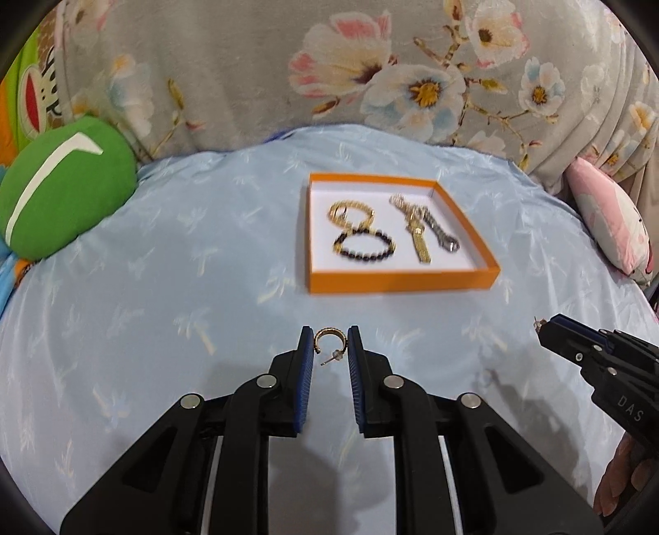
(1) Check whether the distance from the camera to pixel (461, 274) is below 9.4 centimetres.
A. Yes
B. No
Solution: B.
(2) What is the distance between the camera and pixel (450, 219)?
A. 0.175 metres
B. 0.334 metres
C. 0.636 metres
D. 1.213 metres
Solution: B.
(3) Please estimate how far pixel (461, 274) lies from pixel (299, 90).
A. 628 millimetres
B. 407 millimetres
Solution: B.
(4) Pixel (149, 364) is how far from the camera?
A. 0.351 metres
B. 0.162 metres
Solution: B.
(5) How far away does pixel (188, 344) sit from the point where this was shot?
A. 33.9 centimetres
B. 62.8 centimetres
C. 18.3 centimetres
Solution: C.
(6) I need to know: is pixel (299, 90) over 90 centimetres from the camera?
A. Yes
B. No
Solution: B.
